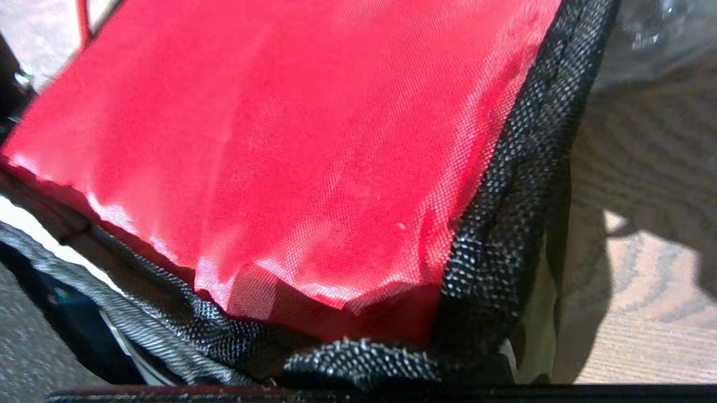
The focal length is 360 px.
What's the as-the-crow-flies distance from the spot at column 671, row 131 to the spot at column 134, row 293? (Unit: centimeters) Number only.
Answer: 25
In the actual world, the spot at column 635, row 159 is how far from the spot at column 129, row 281? (Unit: centimeters) Number only.
Answer: 24
Of the two, the spot at column 635, row 159 and the spot at column 636, row 348, which is closest to the camera?
Answer: spot at column 635, row 159
How much is the distance from the spot at column 636, row 348 to the spot at column 184, row 291? (Unit: centimeters) Number only.
Answer: 25
Distance of the spot at column 684, row 38 from the lens? (Unit: centimeters) Number only.
Answer: 14
Need depth of the spot at column 129, row 281 from the camera. (Unit: centimeters) Number only.
Answer: 16
